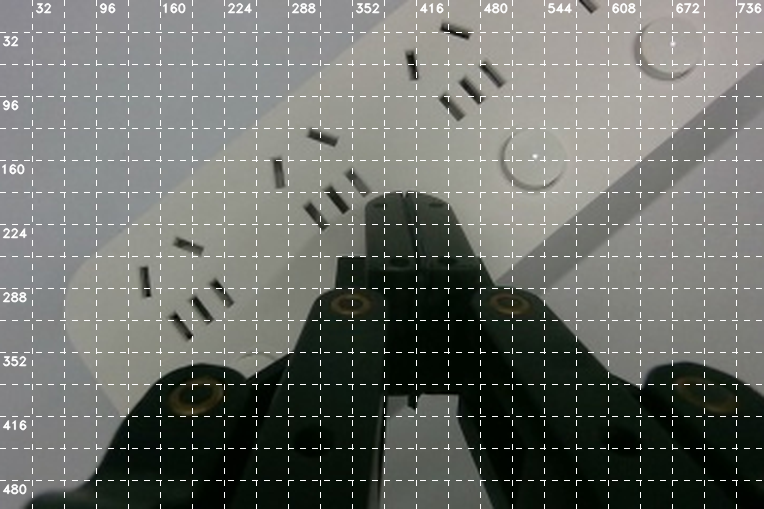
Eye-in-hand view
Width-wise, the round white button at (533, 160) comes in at 1.5 cm.
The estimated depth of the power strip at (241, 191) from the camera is 11.2 cm.
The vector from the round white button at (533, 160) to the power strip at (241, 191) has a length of 7.0 cm.
